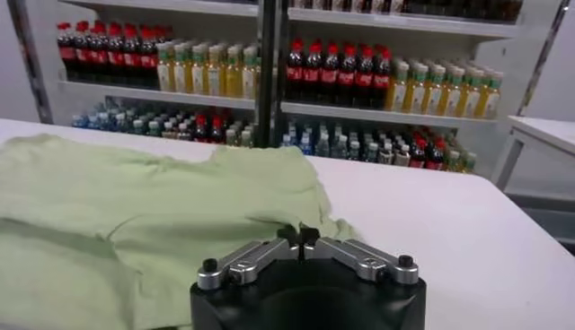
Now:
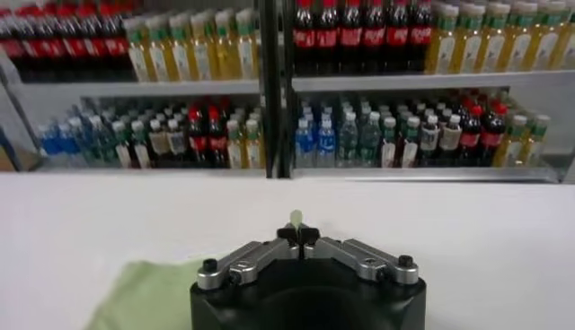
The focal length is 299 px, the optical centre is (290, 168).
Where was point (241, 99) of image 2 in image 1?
[239, 114]
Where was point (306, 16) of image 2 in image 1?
[297, 57]
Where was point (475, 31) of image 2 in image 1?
[421, 83]
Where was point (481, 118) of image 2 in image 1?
[425, 150]
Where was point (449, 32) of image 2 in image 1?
[402, 82]
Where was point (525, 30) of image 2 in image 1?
[456, 87]
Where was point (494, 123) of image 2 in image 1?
[435, 154]
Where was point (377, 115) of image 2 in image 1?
[345, 137]
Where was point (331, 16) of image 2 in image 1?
[316, 59]
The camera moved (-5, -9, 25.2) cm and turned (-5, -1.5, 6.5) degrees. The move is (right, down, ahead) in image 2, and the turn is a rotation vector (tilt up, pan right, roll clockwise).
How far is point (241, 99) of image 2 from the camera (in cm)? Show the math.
In image 1: (239, 114)
Lens distortion: small
Corrected for the turn = (239, 114) rotated by (5, 1.5, -6.5) degrees = (239, 93)
Parallax in y = 93 - 99 = -6 px, too small to triangulate
Depth ≈ 122.1 cm
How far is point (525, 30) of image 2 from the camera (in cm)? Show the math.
In image 1: (456, 87)
Lens distortion: small
Corrected for the turn = (456, 87) rotated by (5, 1.5, -6.5) degrees = (459, 37)
Parallax in x = 459 - 525 = -66 px
Pixels from centre = 459 - 290 = 169 px
Depth = (focal length * move right - pixels from centre * move ahead) / parallax = (299 * (-5) - 169 * 25.2) / (-66) = (-1495 - 4258.8) / (-66) = -5753.8 / (-66) = 87.2 cm
